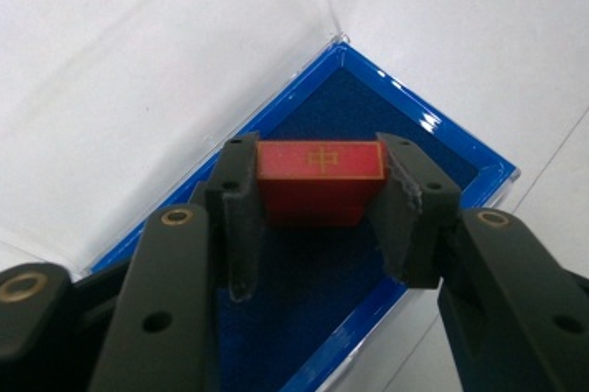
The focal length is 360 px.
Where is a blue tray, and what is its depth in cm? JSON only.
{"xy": [292, 331], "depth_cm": 11.5}
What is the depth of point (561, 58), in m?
0.149
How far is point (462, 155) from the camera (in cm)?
12.6
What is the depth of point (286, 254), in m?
0.123
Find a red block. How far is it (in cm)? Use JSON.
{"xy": [322, 177], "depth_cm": 8.1}
